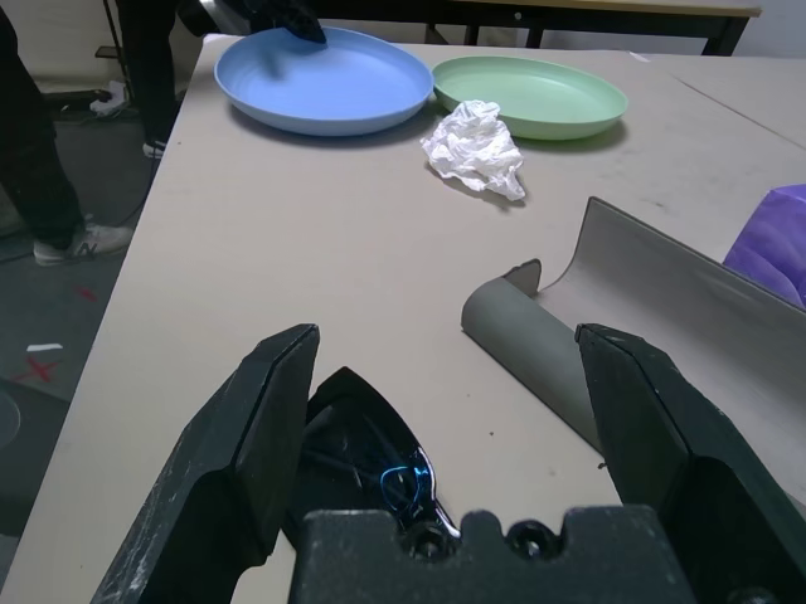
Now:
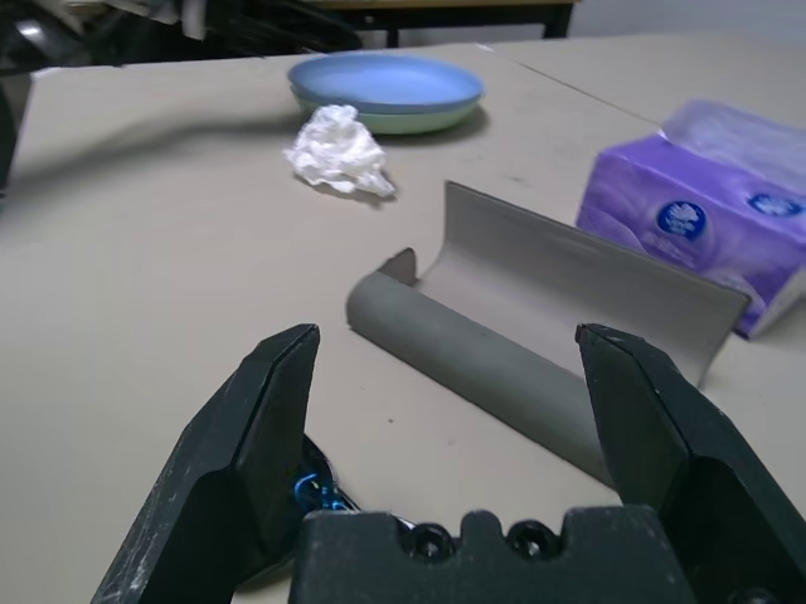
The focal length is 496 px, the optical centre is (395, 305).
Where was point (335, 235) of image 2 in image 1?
[459, 233]
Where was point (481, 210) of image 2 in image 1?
[623, 233]
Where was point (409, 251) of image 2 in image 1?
[536, 262]
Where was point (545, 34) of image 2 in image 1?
[706, 49]
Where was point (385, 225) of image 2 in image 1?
[511, 231]
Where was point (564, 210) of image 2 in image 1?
[709, 246]
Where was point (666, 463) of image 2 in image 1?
on the gripper
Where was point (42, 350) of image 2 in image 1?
[178, 295]
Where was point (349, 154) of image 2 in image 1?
[485, 151]
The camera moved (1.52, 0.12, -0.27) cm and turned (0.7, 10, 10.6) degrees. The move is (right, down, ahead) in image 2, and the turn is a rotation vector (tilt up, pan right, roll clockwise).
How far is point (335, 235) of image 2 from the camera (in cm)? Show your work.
Match in image 1: (459, 233)
Lens distortion: small
With the camera's turn undone = (459, 233) rotated by (-0.7, -10, -10.6) degrees = (359, 237)
Parallax in x = 359 - 335 = 24 px
Pixels from centre = 359 - 395 = -36 px
Depth = (focal length * move right - pixels from centre * move ahead) / parallax = (496 * 1.52 - (-36) * (-0.27)) / 24 = (753.92 - 9.72) / 24 = 744.2 / 24 = 31.0 cm
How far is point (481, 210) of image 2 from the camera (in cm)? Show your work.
Match in image 1: (623, 233)
Lens distortion: small
With the camera's turn undone = (623, 233) rotated by (-0.7, -10, -10.6) degrees = (510, 213)
Parallax in x = 510 - 481 = 29 px
Pixels from centre = 510 - 395 = 115 px
Depth = (focal length * move right - pixels from centre * move ahead) / parallax = (496 * 1.52 - 115 * (-0.27)) / 29 = (753.92 - (-31.05)) / 29 = 784.97 / 29 = 27.1 cm
